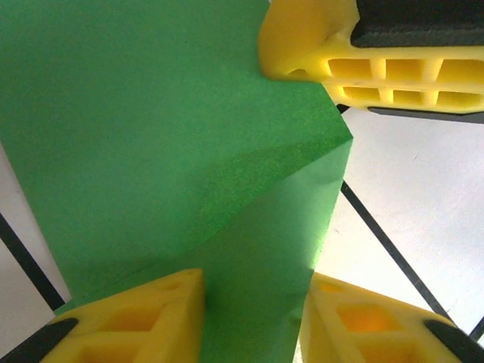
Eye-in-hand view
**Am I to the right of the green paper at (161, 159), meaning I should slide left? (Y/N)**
Y.

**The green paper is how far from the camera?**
0.106 m.

